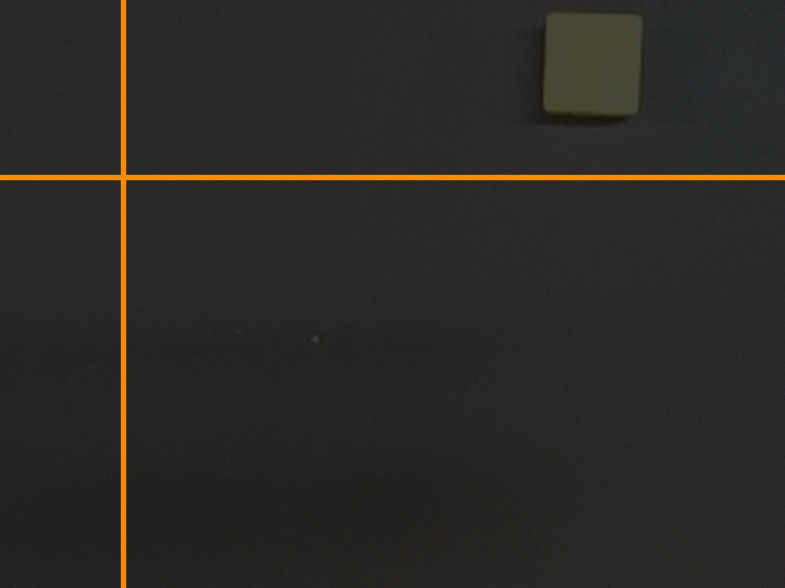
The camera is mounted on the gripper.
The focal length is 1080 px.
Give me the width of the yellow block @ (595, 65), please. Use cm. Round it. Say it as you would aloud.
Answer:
five centimetres
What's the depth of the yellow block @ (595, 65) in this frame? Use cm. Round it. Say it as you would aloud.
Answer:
fifty-five centimetres
